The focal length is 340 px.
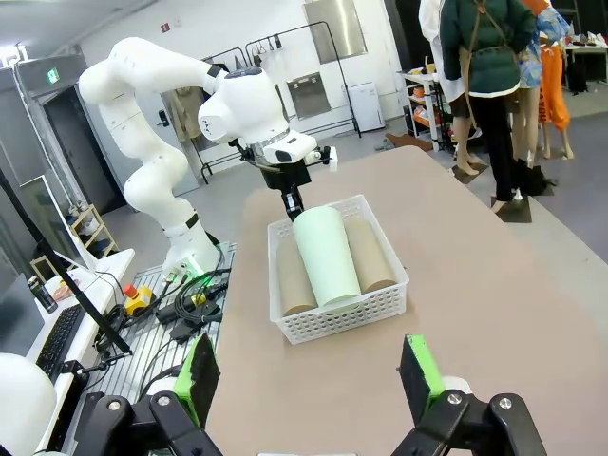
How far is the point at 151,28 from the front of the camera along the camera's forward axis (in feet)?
10.666

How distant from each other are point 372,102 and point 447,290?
372.6cm

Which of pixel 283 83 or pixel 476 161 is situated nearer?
pixel 476 161

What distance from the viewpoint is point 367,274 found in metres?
0.517

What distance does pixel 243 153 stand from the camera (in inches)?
23.85

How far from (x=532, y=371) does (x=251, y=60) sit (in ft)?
13.186

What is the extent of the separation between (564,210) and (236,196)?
2.849 m

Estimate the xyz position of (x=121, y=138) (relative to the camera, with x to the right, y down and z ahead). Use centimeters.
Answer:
(-49.7, -27.5, 81.0)

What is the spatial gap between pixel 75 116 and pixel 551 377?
527.1 centimetres

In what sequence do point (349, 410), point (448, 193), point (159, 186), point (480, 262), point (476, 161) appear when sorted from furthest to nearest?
point (476, 161) > point (159, 186) > point (448, 193) > point (480, 262) > point (349, 410)

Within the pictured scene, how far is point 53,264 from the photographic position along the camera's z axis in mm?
577

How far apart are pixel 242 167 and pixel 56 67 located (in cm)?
274.0

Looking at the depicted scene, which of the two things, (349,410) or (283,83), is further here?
(283,83)

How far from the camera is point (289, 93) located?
12.442 ft

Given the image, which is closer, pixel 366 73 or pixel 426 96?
pixel 426 96

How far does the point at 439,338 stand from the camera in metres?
0.460

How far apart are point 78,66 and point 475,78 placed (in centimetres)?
446.8

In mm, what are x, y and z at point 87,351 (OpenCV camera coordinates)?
(-647, 330, 846)

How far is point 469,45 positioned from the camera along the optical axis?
148.5 centimetres

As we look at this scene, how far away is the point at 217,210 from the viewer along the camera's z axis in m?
3.191

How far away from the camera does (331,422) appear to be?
403 millimetres

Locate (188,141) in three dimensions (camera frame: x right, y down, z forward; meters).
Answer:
(-1.349, -1.144, 3.720)

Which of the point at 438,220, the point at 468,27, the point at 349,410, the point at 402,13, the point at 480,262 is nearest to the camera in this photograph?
the point at 349,410
